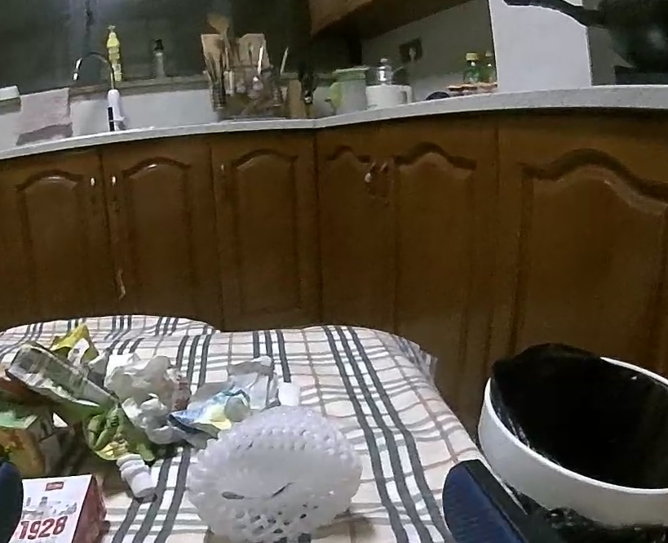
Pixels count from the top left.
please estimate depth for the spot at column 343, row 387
About 42.7 centimetres.
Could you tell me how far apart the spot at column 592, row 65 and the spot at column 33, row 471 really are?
About 118.4 centimetres.
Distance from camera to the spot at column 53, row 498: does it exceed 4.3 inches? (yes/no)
Yes.
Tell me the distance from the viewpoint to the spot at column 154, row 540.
About 23.3 centimetres.
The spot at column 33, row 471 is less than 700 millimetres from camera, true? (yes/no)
Yes.
